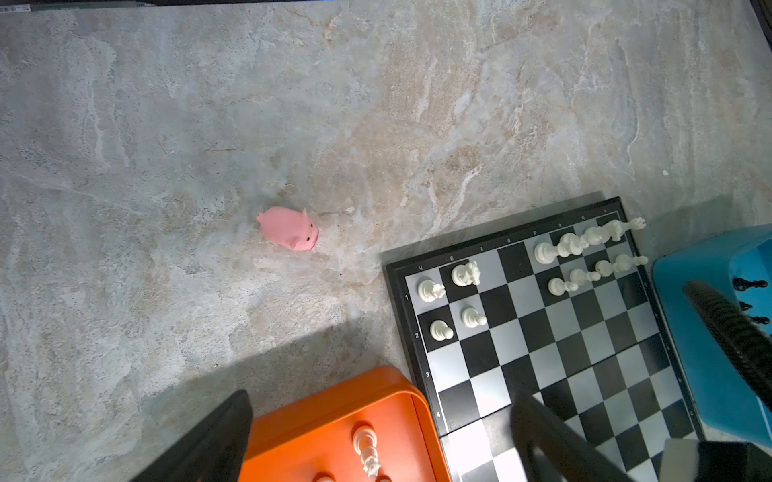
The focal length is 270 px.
Q: The white pawn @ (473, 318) is not as close as the pink pig toy to which side edge of the photo, left or right?
A: left
Q: If a push sent the white pawn sliding toward the pink pig toy, which direction would it head from the camera's viewpoint, left or right?
A: left
Q: Which has less clearance from the photo's top edge, the pink pig toy or the white pawn?
A: the pink pig toy
